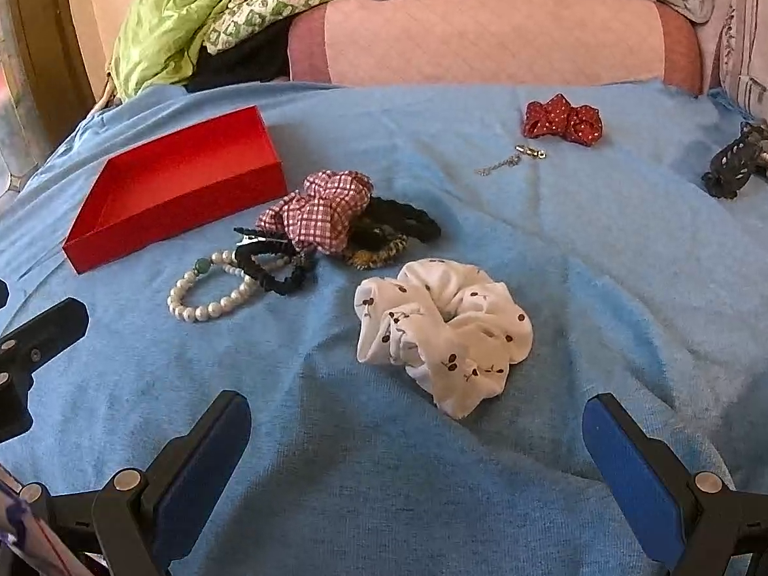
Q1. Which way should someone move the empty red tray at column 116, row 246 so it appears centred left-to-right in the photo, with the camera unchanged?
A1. Right.

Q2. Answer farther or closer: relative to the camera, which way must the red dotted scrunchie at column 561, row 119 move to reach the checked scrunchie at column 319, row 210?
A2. Closer.

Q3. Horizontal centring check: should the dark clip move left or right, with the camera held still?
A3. Left.

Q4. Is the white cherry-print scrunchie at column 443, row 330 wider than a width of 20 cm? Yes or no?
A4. No.

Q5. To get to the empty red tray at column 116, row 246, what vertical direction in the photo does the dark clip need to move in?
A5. Down.

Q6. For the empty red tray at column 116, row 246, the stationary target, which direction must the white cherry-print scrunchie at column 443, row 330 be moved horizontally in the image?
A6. Left.

